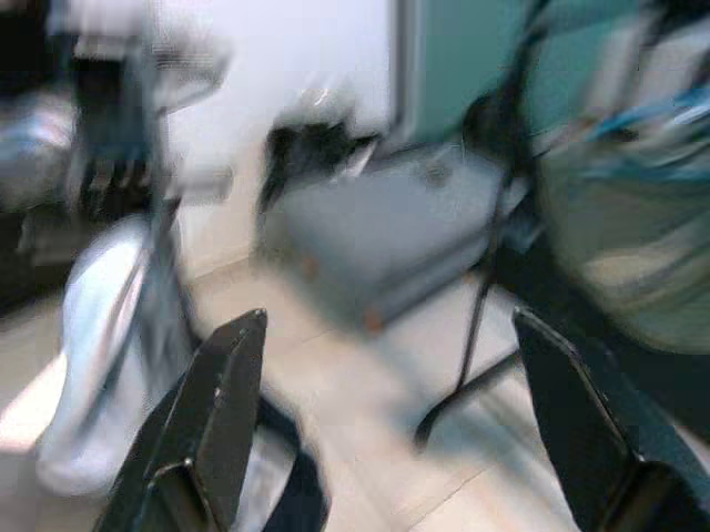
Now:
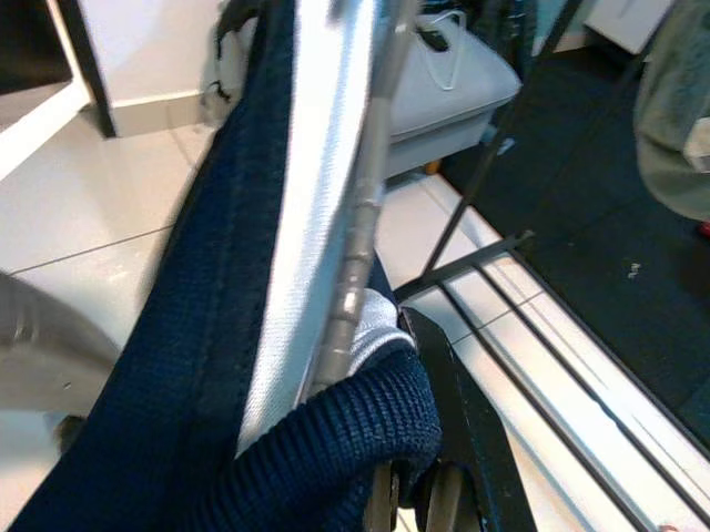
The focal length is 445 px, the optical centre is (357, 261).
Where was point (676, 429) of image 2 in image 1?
out of view
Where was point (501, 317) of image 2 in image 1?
hidden
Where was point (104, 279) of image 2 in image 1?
hidden
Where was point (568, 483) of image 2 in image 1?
out of view
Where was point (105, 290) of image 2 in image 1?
hidden
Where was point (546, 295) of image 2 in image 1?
hidden
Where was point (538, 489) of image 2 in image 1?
out of view
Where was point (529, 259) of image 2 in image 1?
hidden
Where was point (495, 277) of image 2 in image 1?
hidden
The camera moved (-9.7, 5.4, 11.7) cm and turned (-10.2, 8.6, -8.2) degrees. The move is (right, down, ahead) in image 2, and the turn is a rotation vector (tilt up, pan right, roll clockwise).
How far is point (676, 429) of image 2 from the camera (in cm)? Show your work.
Match in image 1: out of view, so can't triangulate
Depth by eye ~ 85.4 cm
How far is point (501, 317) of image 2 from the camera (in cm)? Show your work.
Match in image 1: hidden, so can't triangulate
Depth by eye ~ 95.9 cm
